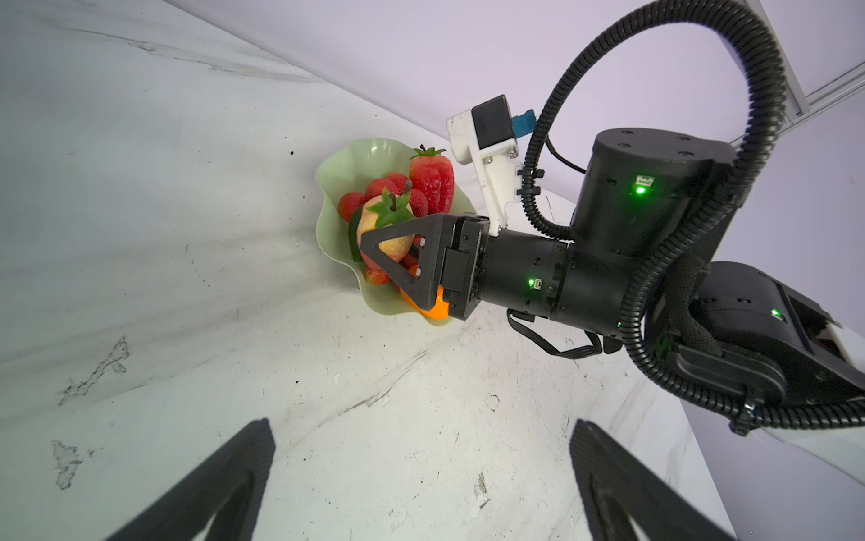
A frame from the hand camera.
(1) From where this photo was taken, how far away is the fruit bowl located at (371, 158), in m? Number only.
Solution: 0.390
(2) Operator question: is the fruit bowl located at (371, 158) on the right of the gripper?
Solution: No
